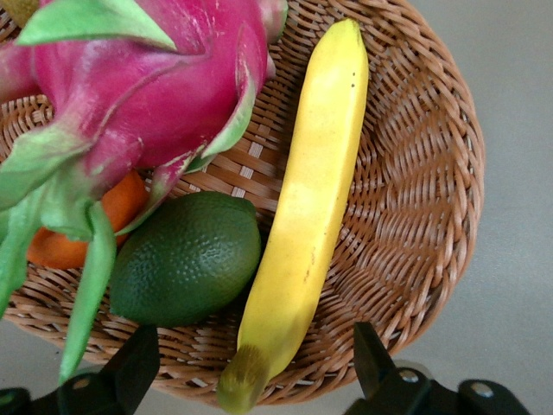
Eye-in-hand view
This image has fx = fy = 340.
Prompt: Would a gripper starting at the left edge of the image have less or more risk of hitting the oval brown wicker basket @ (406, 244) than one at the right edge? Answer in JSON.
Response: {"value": "less"}

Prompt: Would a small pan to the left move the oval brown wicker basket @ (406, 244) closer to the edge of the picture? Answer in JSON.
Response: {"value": "yes"}

